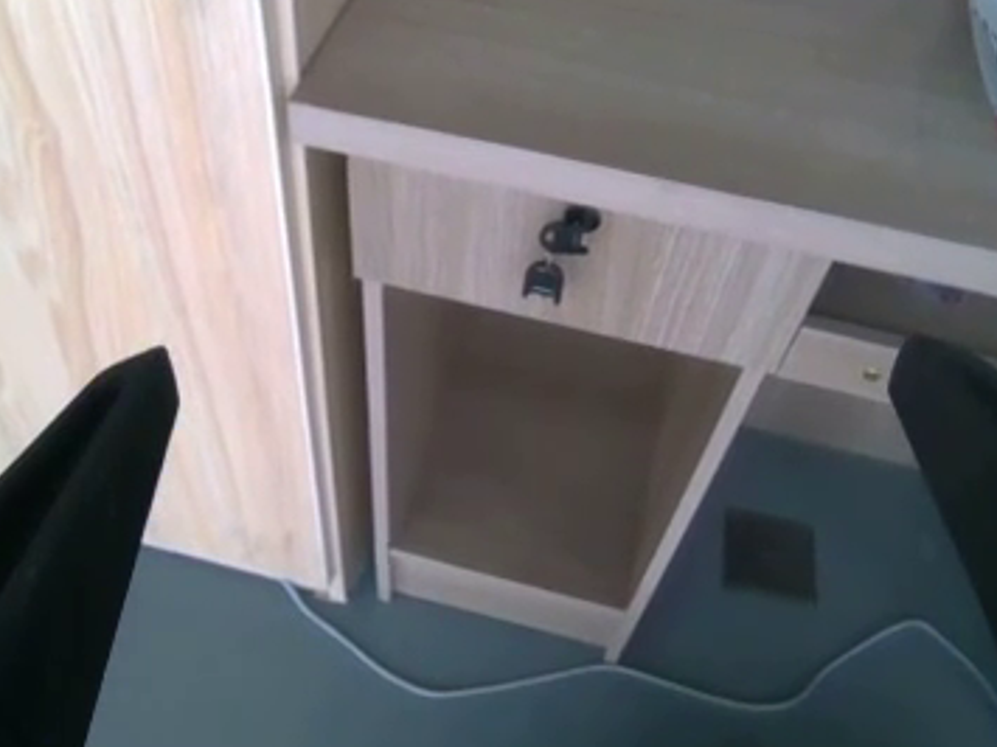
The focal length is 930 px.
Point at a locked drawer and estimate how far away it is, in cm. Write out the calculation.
Location: (672, 287)
Edge pixels: (353, 216), (775, 311)
Apparent size = √((775 − 353)² + (311 − 216)²) = 433 px
Real size ≈ 25.9 cm
Depth = focal length × real size ÷ apparent size = 930 × 25.9 ÷ 433 = 55.6 cm
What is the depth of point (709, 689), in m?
1.009
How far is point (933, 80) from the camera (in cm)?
54.8
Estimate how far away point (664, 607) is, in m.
1.060
